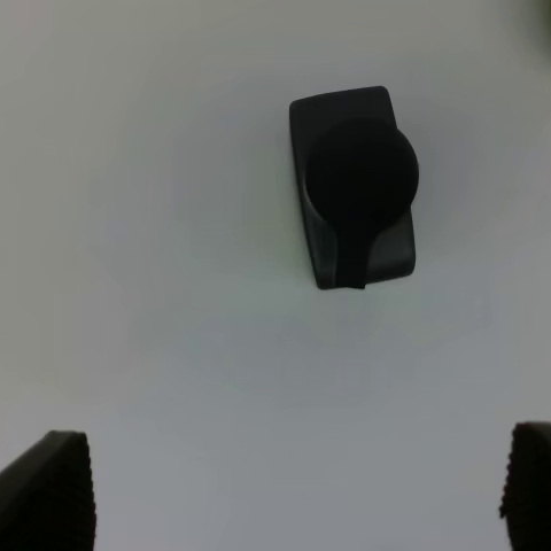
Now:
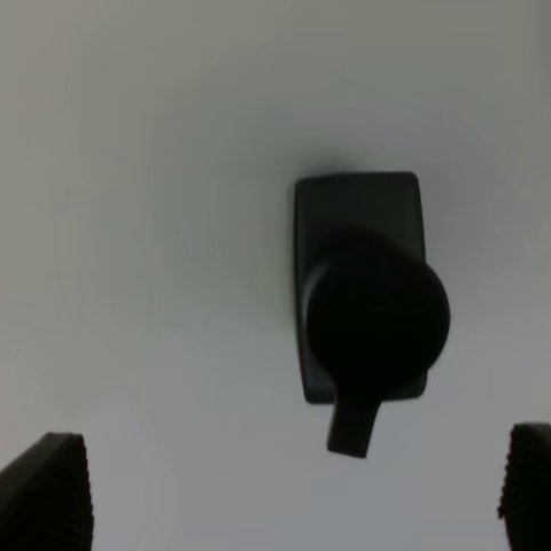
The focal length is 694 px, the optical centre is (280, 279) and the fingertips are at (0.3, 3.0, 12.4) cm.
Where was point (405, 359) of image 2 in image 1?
[390, 192]
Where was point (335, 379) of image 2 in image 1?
[334, 226]
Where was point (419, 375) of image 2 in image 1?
[405, 216]
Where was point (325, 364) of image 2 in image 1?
[323, 212]
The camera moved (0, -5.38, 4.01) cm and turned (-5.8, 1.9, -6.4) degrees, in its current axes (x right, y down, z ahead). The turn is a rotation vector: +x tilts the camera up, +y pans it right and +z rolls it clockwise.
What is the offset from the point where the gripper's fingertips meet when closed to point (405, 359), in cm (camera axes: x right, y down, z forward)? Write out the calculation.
In image 1: (390, 192)
Lens distortion: small
Corrected for the turn = (390, 192) rotated by (5.8, -1.9, 6.4) degrees = (381, 132)
Shift in y = 132 - 359 = -227 px
Pixels from centre = 132 - 279 = -147 px
Depth = (focal length * move down - pixels from centre * move ahead) / shift = (694 * (-5.38) - (-147) * 4.01) / (-227) = (-3733.72 - (-589.47)) / (-227) = -3144.25 / (-227) = 13.9 cm
Right of the camera = (x - centre x) * depth / focal length = (405 - 280) * 13.9 / 694 = 2.5 cm
Down from the camera = (y - centre y) * depth / focal length = (359 - 279) * 13.9 / 694 = 1.6 cm
Offset = (right, down, depth) - fingertips = (2.5, 1.6, 13.9) - (0.3, 3.0, 12.4) = (2.2, -1.4, 1.5) cm
Between the fingers? no
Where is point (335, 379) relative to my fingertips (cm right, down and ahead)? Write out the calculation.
In image 1: (334, 226)
Lens distortion: small
Corrected for the turn = (334, 226) rotated by (5.8, -1.9, 6.4) degrees = (321, 160)
Shift in y = 160 - 379 = -219 px
Pixels from centre = 160 - 279 = -119 px
Depth = (focal length * move down - pixels from centre * move ahead) / shift = (694 * (-5.38) - (-119) * 4.01) / (-219) = (-3733.72 - (-477.19)) / (-219) = -3256.53 / (-219) = 14.9 cm
Right of the camera = (x - centre x) * depth / focal length = (335 - 280) * 14.9 / 694 = 1.2 cm
Down from the camera = (y - centre y) * depth / focal length = (379 - 279) * 14.9 / 694 = 2.1 cm
Offset = (right, down, depth) - fingertips = (1.2, 2.1, 14.9) - (0.3, 3.0, 12.4) = (0.9, -0.9, 2.5) cm
Between the fingers? no
